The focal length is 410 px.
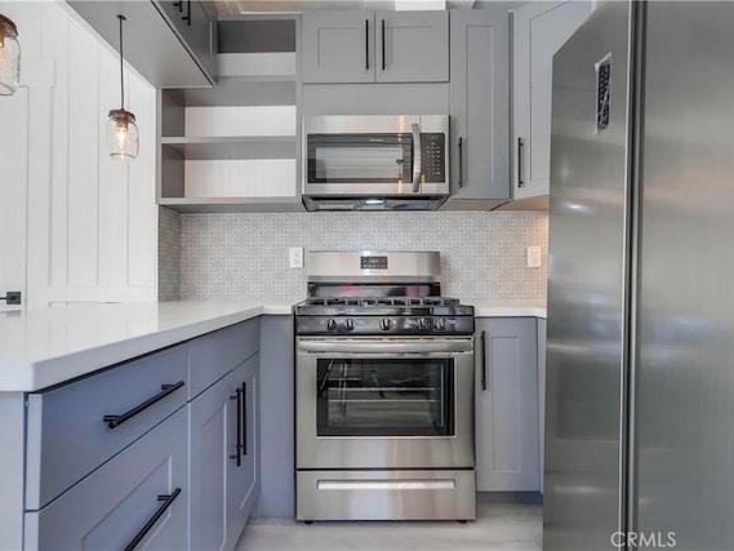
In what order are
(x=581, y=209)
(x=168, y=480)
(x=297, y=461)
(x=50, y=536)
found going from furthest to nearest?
1. (x=297, y=461)
2. (x=581, y=209)
3. (x=168, y=480)
4. (x=50, y=536)

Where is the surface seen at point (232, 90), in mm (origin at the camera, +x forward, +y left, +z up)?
(2100, 700, 961)

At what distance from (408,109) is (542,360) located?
1.32 metres

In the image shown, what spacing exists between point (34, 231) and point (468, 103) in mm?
2201

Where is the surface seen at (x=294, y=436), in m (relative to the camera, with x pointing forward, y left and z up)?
(1.73, 0.31, -0.69)

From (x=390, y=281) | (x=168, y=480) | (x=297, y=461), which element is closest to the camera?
(x=168, y=480)

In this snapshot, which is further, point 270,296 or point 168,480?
point 270,296

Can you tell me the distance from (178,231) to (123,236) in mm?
329

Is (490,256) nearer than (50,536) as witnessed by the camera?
No

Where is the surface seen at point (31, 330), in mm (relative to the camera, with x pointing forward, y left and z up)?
(790, 665, -110)

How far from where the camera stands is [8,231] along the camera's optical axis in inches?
76.1

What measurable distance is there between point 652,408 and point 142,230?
209 cm

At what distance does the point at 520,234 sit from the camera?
2.33 metres

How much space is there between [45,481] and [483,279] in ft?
6.92

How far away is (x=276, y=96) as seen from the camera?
7.13 ft

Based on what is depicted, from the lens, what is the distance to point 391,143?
1924 mm

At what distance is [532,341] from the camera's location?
1.82 m

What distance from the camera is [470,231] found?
2328mm

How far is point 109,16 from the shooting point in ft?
4.83

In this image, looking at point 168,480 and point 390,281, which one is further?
point 390,281

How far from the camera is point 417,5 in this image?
81.3 inches

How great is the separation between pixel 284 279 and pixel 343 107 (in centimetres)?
97

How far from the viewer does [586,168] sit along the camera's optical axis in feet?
3.74
